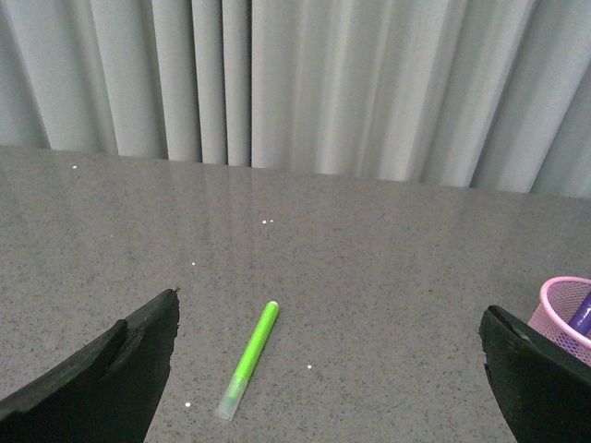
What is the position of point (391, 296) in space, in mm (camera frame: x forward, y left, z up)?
(439, -114, -83)

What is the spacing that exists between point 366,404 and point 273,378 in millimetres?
86

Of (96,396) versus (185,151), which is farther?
(185,151)

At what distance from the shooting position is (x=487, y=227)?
0.581 meters

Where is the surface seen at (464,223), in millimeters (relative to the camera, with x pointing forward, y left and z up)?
(589, -272, 5)

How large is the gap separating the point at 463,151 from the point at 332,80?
10.73 inches

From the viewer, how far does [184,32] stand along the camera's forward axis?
0.604 m

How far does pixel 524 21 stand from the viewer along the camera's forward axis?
1.805 ft

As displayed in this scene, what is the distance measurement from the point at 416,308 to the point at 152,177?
510 millimetres

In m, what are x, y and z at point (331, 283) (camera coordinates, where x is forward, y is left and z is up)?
(0.453, -0.045, -0.070)

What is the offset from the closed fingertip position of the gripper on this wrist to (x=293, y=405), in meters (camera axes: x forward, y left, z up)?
(0.217, 0.011, -0.134)

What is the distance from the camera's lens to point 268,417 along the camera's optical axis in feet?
1.014

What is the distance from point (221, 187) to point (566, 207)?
2.019ft

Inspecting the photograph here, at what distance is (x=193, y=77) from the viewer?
64.9 centimetres

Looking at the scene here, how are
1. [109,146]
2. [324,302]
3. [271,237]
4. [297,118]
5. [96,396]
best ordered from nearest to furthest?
1. [96,396]
2. [324,302]
3. [271,237]
4. [297,118]
5. [109,146]

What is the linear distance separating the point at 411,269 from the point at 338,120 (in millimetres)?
309

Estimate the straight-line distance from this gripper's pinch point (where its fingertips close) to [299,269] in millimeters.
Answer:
373

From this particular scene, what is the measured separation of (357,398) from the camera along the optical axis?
327 mm

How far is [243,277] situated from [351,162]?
36.4cm

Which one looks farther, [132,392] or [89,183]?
[89,183]

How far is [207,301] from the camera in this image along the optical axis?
0.420 meters

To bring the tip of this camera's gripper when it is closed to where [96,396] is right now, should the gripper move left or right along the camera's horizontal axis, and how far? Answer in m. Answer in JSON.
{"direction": "left", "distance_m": 0.044}

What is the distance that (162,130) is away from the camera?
28.56 inches

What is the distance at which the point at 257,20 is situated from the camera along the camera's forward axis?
568mm

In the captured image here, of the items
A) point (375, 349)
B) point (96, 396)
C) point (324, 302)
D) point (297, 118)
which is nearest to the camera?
point (96, 396)

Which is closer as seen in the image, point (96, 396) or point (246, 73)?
point (96, 396)

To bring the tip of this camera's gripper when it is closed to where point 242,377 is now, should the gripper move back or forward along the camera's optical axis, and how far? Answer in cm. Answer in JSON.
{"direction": "forward", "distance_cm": 23.1}
